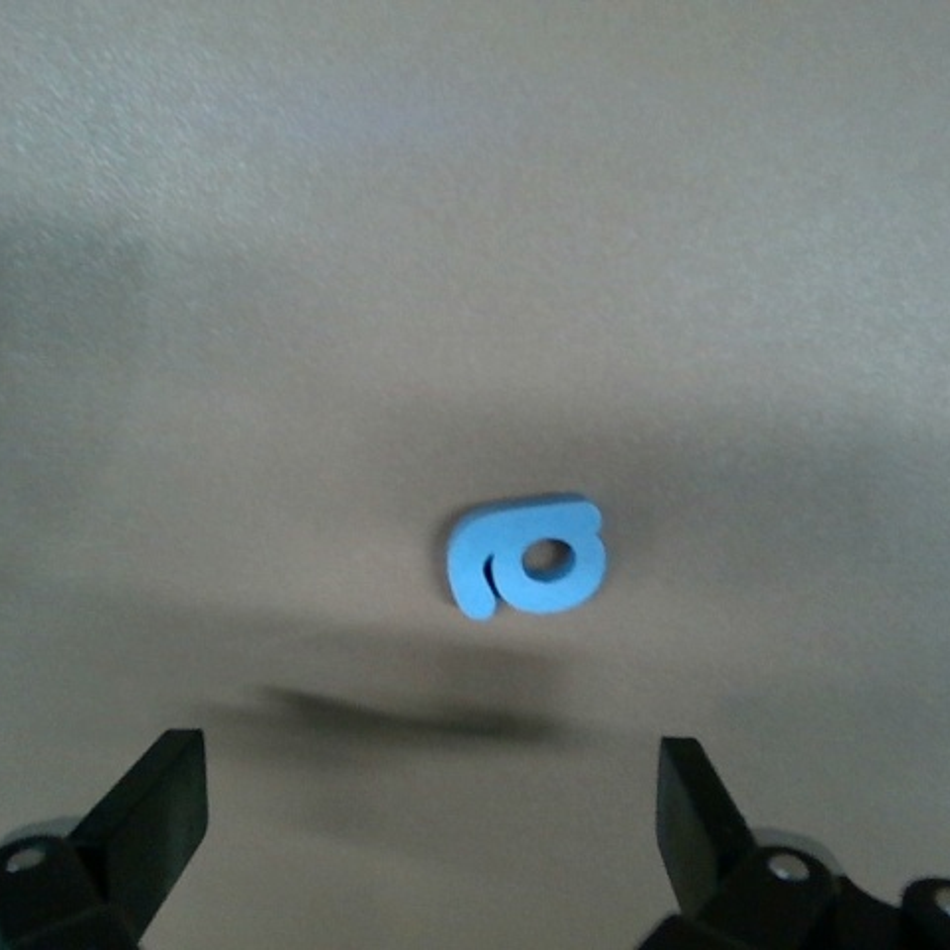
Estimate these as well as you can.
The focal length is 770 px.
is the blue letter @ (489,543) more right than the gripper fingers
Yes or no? Yes.
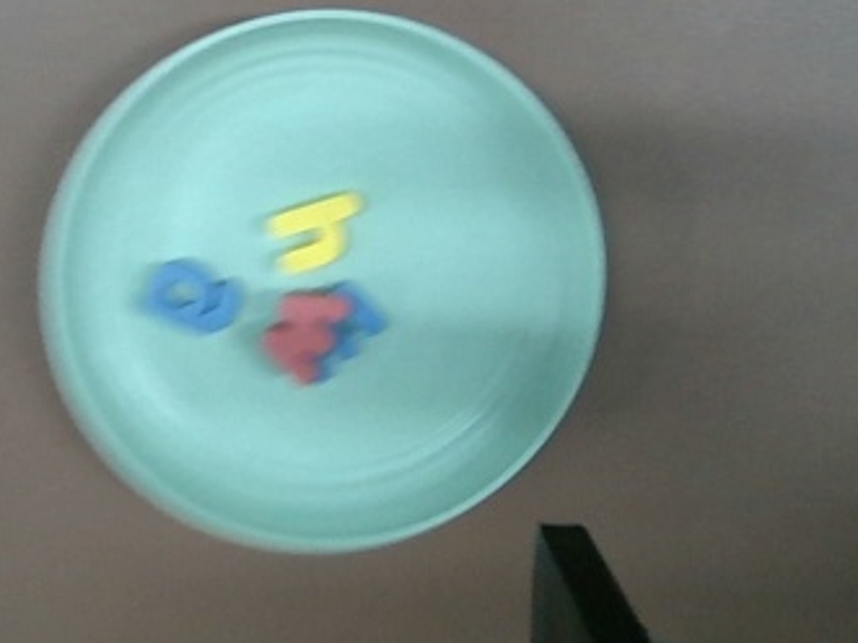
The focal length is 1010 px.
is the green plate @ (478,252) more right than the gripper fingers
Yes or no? Yes.
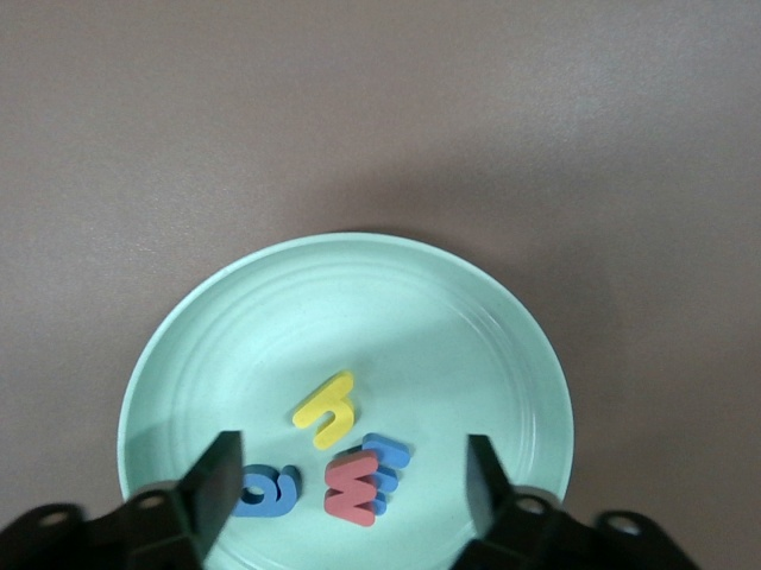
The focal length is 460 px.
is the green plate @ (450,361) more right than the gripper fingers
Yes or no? Yes.
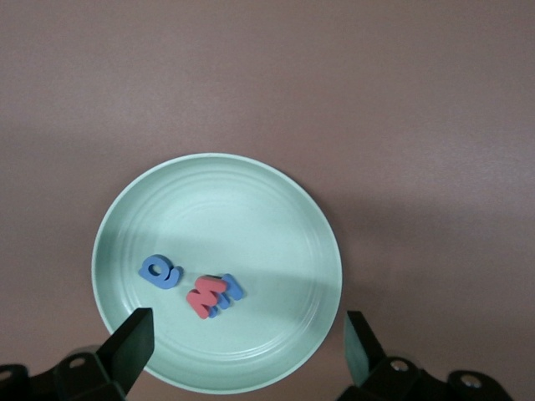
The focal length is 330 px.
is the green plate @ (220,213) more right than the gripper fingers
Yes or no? No.
